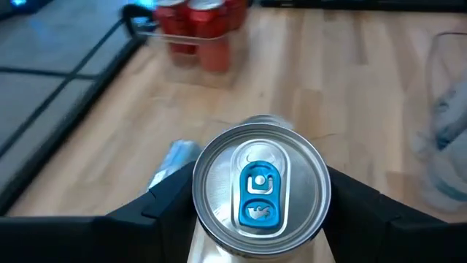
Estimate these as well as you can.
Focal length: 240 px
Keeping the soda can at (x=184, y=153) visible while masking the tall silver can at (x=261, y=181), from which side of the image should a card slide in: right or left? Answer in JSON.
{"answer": "right"}

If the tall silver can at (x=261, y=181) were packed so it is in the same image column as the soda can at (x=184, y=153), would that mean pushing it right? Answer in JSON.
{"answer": "no"}

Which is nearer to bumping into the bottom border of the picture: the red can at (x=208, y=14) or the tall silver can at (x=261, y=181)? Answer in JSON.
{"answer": "the tall silver can"}

